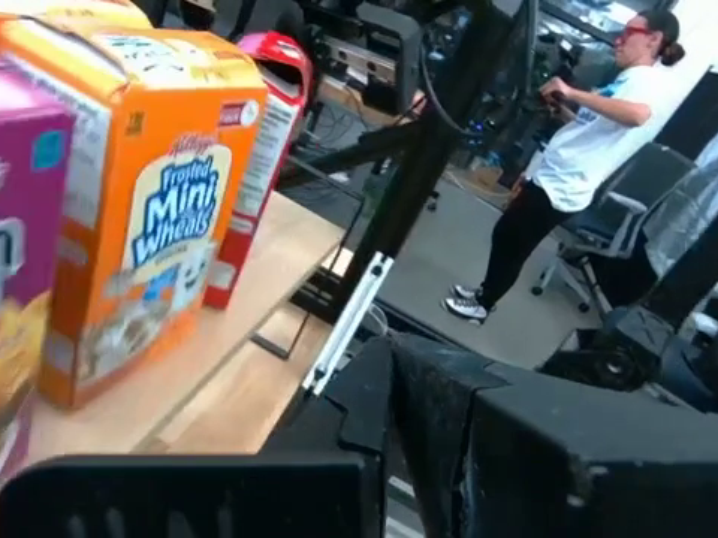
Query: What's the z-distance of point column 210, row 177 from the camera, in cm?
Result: About 17.3cm.
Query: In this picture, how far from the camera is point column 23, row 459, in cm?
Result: About 14.8cm.
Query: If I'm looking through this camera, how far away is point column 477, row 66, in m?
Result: About 0.422m.
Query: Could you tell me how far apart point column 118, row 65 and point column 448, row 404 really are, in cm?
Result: About 11.8cm.
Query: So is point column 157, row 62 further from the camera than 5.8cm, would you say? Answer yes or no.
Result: Yes.
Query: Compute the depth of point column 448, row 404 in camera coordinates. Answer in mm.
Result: About 68mm.
